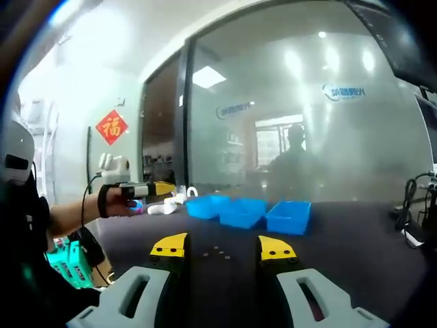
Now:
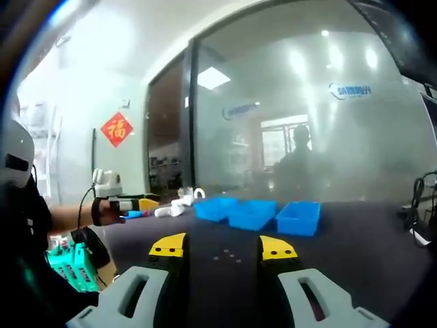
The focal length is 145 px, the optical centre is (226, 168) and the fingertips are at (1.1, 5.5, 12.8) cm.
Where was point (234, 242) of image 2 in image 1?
[228, 240]
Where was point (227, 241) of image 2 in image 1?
[221, 240]
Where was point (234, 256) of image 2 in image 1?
[222, 253]
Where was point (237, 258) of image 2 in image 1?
[226, 255]
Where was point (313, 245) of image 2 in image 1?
[307, 245]
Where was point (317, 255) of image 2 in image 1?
[312, 255]
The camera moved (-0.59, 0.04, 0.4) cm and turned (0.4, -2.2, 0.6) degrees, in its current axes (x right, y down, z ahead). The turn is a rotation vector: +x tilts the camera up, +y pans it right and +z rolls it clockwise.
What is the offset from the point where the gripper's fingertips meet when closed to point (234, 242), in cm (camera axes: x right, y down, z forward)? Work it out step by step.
Same point in image 1: (228, 240)
Lens distortion: small
Without the rotation = (228, 240) rotated by (-0.4, 2.2, -0.6) degrees = (234, 241)
Disparity in y = 241 − 242 = -1 px, too small to triangulate
Depth ≈ 34.1 cm
Right of the camera ≈ 2.1 cm
Down from the camera ≈ 19.0 cm
Offset = (right, down, depth) − fingertips = (2.1, 19.0, 34.1) − (1.1, 5.5, 12.8) = (1.0, 13.5, 21.3) cm
Is that point where the fingertips would close? no
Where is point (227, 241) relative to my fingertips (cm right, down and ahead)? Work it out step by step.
Same point in image 1: (221, 240)
Lens distortion: small
Without the rotation = (221, 240) rotated by (-0.4, 2.2, -0.6) degrees = (227, 241)
Disparity in x = 227 − 227 = 0 px, too small to triangulate
Depth ≈ 34.6 cm
Right of the camera ≈ 0.3 cm
Down from the camera ≈ 19.0 cm
Offset = (right, down, depth) − fingertips = (0.3, 19.0, 34.6) − (1.1, 5.5, 12.8) = (-0.8, 13.5, 21.8) cm
Is that point where the fingertips would close? no
